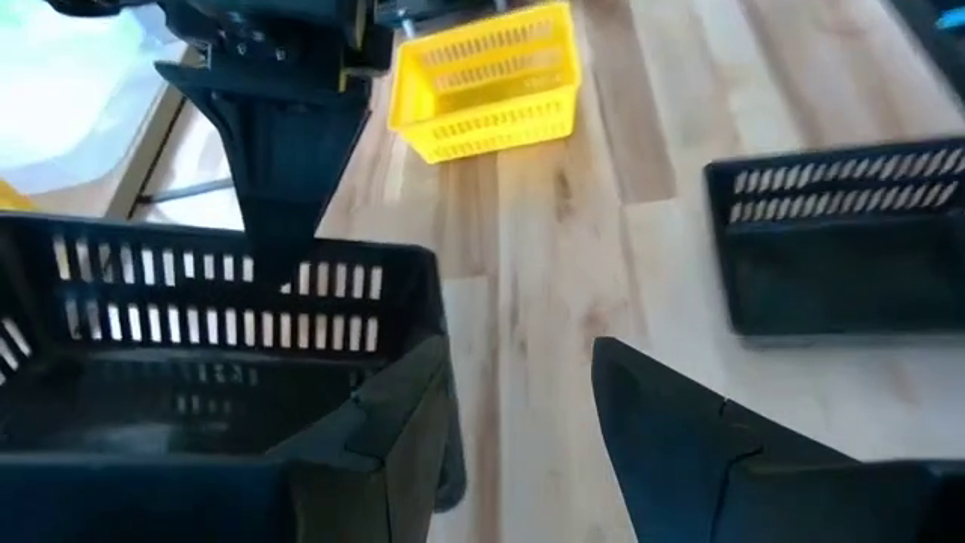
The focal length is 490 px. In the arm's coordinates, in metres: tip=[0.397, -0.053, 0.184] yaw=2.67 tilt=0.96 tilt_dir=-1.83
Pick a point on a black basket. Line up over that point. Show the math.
Black basket: pixel (839, 223)
Going straight down, the gripper lands at: (608, 499)
Offset right in the image ≈ 0.164 m
Offset up in the image ≈ 0.150 m
Image right, in the arm's axes = (cos(yaw), sin(yaw)) = (cos(2.67), sin(2.67)) = (-0.891, 0.454)
Image up, in the arm's axes = (-sin(yaw), cos(yaw)) = (-0.454, -0.891)
Move = offset right × image right + offset up × image up = 0.164 × (-0.891, 0.454) + 0.150 × (-0.454, -0.891) = (-0.214, -0.059) m
New position = tip + move = (0.397, -0.053) + (-0.214, -0.059) = (0.183, -0.112) m
Distance to move = √((-0.214)² + (-0.059)²) = 0.222 m
Lined up to begin with (within 0.02 m)? 0.222 ≥ 0.02, so no
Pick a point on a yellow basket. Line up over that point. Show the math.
Yellow basket: pixel (487, 74)
Going straight down, the gripper lands at: (608, 499)
Offset right in the image ≈ -0.061 m
Offset up in the image ≈ 0.368 m
Image right, in the arm's axes = (cos(yaw), sin(yaw)) = (cos(2.67), sin(2.67)) = (-0.891, 0.454)
Image up, in the arm's axes = (-sin(yaw), cos(yaw)) = (-0.454, -0.891)
Move = offset right × image right + offset up × image up = -0.061 × (-0.891, 0.454) + 0.368 × (-0.454, -0.891) = (-0.113, -0.356) m
New position = tip + move = (0.397, -0.053) + (-0.113, -0.356) = (0.284, -0.409) m
Distance to move = √((-0.113)² + (-0.356)²) = 0.374 m
Lined up to begin with (within 0.02 m)? 0.374 ≥ 0.02, so no
